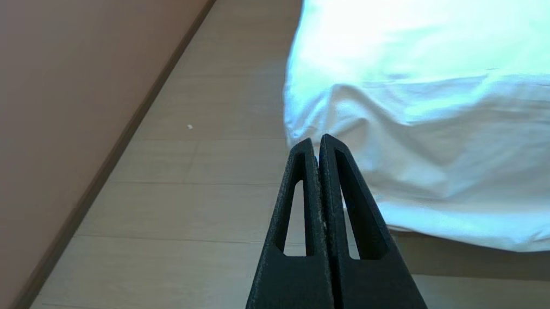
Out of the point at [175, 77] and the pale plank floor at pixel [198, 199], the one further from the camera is the point at [175, 77].
